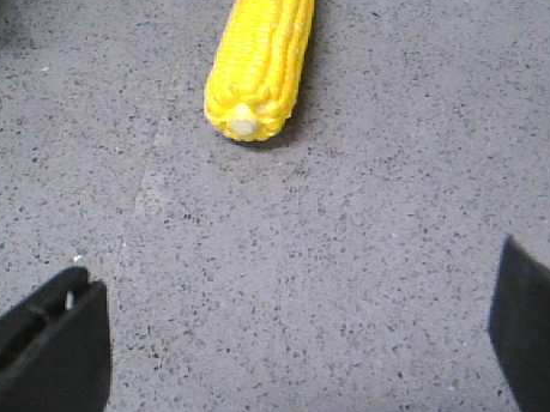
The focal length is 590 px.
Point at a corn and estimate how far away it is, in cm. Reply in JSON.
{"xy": [253, 84], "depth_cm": 29.4}
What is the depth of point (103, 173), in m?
0.32
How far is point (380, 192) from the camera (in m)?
0.31
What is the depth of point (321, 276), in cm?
28.4
